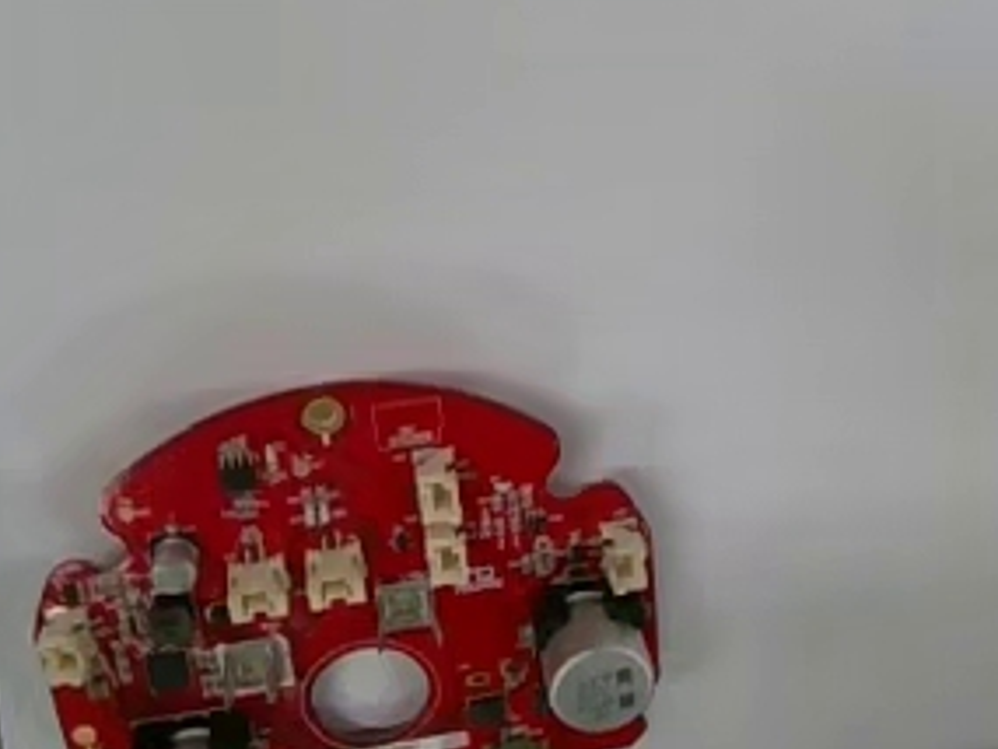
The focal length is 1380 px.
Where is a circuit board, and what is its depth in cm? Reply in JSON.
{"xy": [348, 687], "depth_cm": 21.2}
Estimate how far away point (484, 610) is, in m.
0.211
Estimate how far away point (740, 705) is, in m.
0.233
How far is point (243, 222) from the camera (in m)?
0.201
